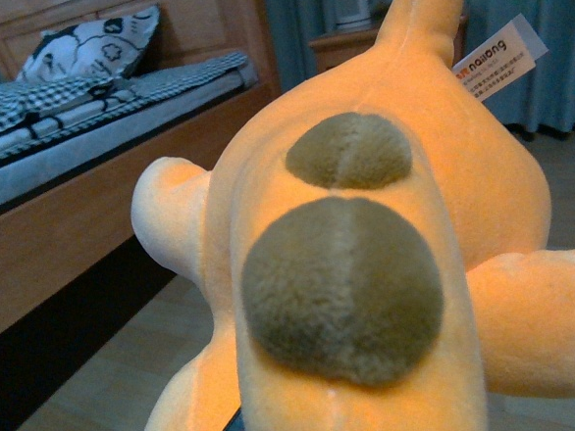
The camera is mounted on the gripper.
How far away does the surface at <535, 284> sit from the point where this was shot? Report lengths in centimeters.
About 9.6 centimetres

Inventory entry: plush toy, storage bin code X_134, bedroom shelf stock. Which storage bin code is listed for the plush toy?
X_134

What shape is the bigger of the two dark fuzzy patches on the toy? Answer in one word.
Round

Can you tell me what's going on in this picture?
A soft orange-yellow plush toy fills much of a close-up view in a bedroom, with a wooden bed on the left and blue-green curtains at the back.

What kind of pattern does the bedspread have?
It has a small checkered pattern in dark and light colours.

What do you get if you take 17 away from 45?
28

